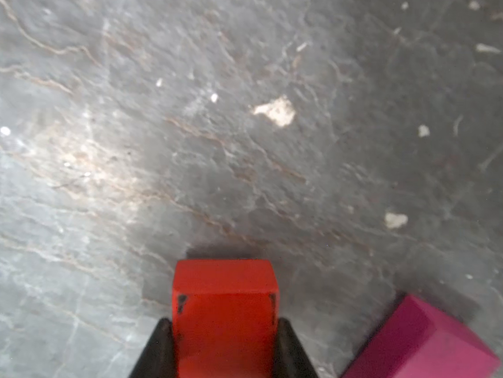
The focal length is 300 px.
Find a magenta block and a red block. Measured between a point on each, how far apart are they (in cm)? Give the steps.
Magenta block: at (425, 363), depth ≈ 9.2 cm
Red block: at (224, 291), depth ≈ 8.1 cm
Offset across the image ≈ 6.7 cm
Depth offset = 9.2 - 8.1 = 1.1 cm
Distance = √(offset across the image² + depth offset²) = √(6.7² + 1.1²) = 6.8 cm
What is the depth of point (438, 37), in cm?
8.2
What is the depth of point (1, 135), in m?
0.087
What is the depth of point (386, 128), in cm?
8.8
